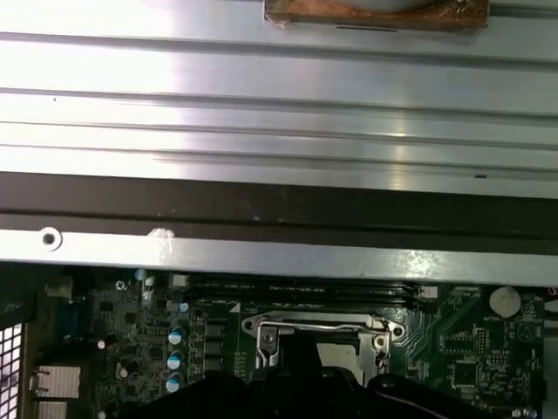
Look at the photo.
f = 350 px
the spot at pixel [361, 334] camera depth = 212 millimetres
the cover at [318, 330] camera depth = 213 millimetres
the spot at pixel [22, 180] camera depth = 69 millimetres
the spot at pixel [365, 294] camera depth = 218 millimetres
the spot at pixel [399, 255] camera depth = 71 millimetres
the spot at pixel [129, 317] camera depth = 216 millimetres
